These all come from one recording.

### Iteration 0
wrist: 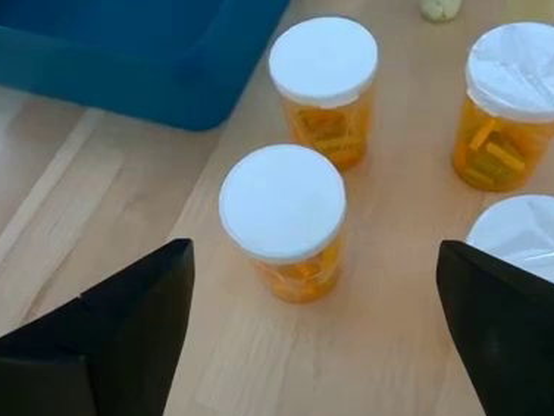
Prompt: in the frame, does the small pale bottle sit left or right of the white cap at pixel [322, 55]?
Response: Right

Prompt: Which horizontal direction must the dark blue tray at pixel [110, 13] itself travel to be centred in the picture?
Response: Right

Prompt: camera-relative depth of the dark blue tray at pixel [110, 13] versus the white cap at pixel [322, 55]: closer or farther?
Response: Farther


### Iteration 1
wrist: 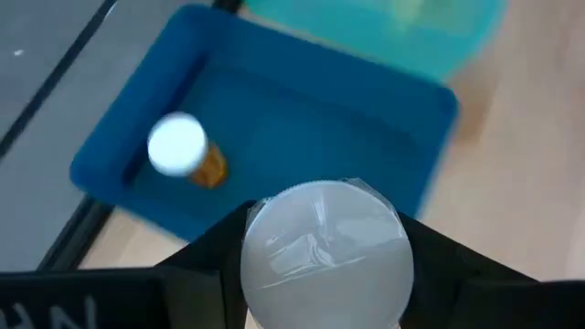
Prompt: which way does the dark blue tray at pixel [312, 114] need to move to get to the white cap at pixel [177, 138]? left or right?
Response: Left

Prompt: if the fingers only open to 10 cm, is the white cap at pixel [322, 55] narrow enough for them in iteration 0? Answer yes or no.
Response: Yes

